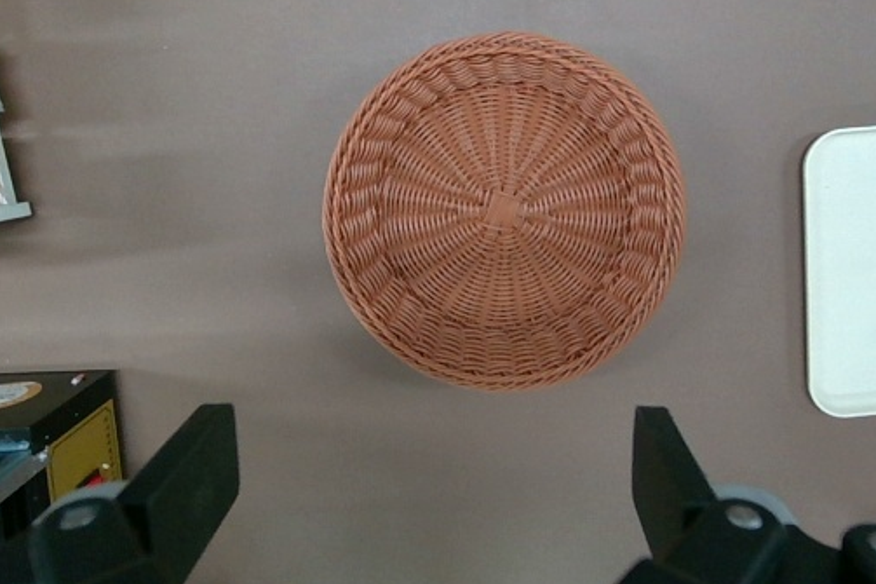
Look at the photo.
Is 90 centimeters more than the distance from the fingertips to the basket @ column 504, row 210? Yes
